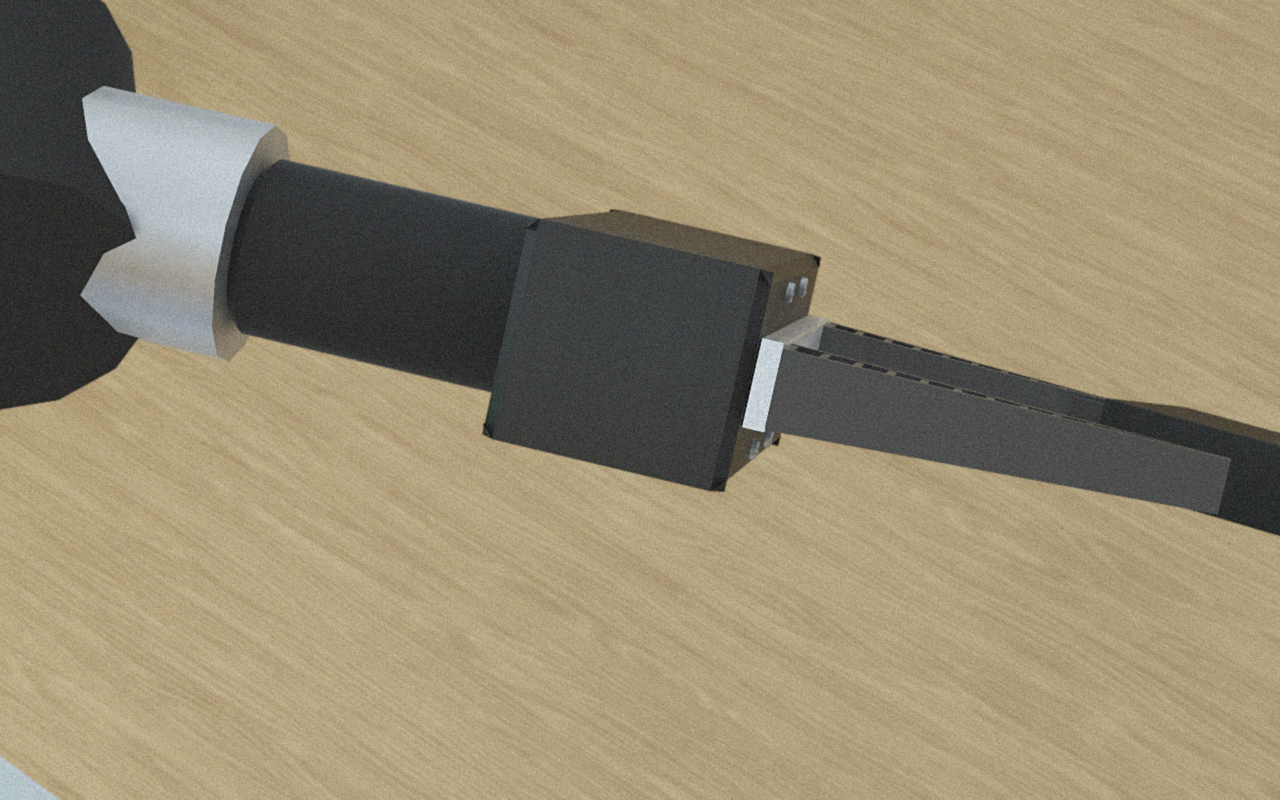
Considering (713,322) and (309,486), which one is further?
(309,486)

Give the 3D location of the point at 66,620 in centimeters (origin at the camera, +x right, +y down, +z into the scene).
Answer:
(-38.0, 14.6, 223.1)

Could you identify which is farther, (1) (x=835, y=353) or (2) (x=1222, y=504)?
(1) (x=835, y=353)

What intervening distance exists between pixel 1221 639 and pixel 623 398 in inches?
57.66

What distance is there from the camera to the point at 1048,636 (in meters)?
2.18

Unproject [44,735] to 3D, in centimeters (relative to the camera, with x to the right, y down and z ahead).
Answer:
(-38.3, 21.6, 216.4)

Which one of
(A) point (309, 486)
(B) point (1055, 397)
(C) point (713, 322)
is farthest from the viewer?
(A) point (309, 486)

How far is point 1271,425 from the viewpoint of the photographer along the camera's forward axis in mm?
2299

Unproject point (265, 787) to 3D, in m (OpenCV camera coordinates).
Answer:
(-0.236, 0.245, 2.125)

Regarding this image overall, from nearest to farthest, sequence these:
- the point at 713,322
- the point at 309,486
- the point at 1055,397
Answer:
the point at 713,322, the point at 1055,397, the point at 309,486

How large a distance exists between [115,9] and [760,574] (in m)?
0.80

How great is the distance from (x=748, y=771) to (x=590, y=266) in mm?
1380

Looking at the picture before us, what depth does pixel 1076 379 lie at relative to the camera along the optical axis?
7.674 feet

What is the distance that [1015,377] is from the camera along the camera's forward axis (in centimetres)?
85.7

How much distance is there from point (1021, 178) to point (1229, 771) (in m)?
0.56

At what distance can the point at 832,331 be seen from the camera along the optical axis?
863 millimetres

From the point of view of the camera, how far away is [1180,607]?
219.0 cm

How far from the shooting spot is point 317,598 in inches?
87.94

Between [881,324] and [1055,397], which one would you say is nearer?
[1055,397]

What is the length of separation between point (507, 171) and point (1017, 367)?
1.403 ft

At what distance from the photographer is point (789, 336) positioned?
0.79 meters

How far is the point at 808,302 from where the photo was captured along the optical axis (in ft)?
2.87

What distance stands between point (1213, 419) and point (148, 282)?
26.2cm
